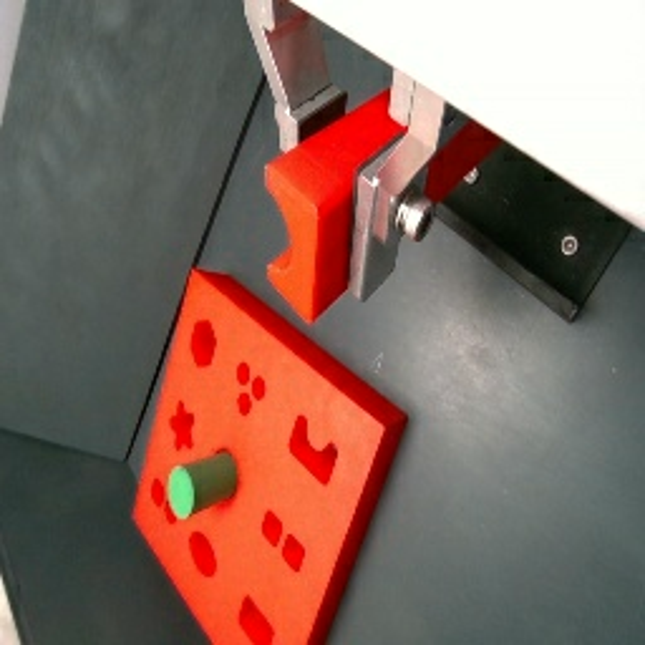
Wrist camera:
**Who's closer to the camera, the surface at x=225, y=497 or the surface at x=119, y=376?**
I'd say the surface at x=225, y=497.

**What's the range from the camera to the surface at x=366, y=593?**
Looks like 0.341 metres.

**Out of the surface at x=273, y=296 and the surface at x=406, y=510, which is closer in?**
The surface at x=406, y=510, by the look of it.

